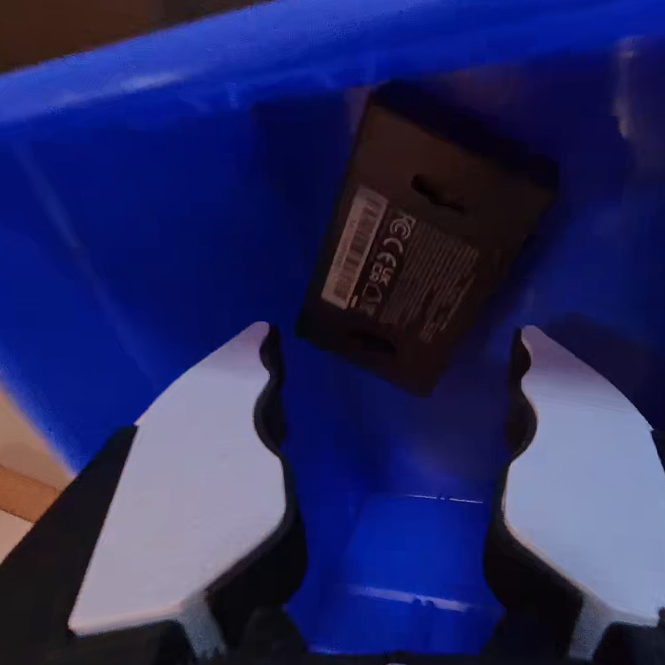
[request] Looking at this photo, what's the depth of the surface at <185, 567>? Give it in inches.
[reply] 2.6
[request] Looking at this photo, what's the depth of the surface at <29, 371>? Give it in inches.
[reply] 4.2
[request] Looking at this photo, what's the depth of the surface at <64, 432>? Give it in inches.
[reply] 4.5
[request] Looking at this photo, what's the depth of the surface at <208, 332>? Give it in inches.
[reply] 5.8
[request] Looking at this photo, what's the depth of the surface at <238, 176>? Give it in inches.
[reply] 6.2
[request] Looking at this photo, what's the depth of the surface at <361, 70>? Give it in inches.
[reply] 3.4
